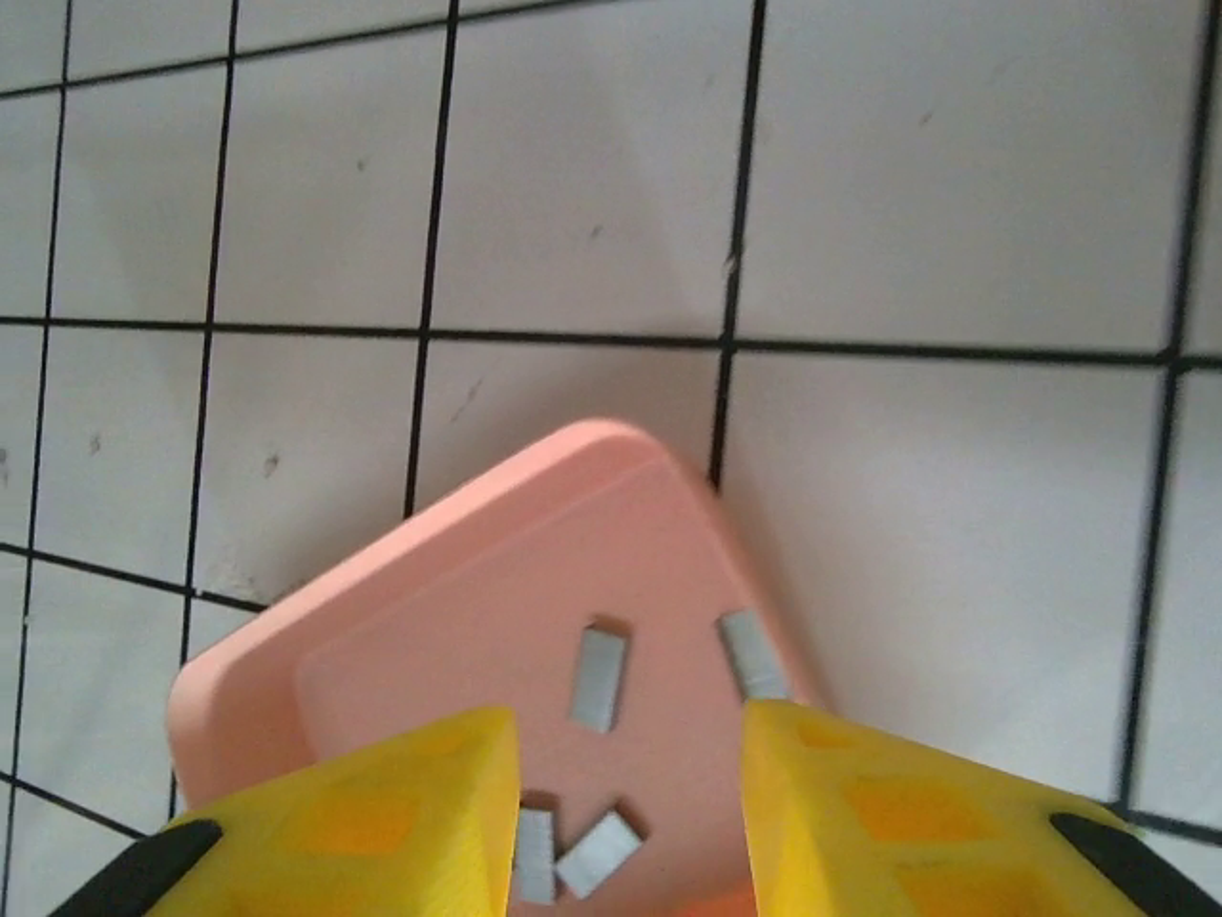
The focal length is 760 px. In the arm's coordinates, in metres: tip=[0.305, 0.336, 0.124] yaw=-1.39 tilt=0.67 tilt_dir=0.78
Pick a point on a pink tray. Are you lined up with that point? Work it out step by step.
Pink tray: pixel (461, 612)
Where the gripper would land, going straight down: (798, 627)
Gap right in the image ≈ -0.101 m
Gap up in the image ≈ 0.001 m
Image right, in the arm's axes = (cos(yaw), sin(yaw)) = (cos(-1.39), sin(-1.39)) = (0.180, -0.984)
Image up, in the arm's axes = (-sin(yaw), cos(yaw)) = (0.984, 0.180)
Move = gap right × image right + gap up × image up = -0.101 × (0.180, -0.984) + 0.001 × (0.984, 0.180) = (-0.017, 0.100) m
Goal = tip + move = (0.305, 0.336) + (-0.017, 0.100) = (0.288, 0.436) m
Distance to move = √((-0.017)² + 0.100²) = 0.101 m
Lined up (within 0.02 m)? 0.101 ≥ 0.02, so no
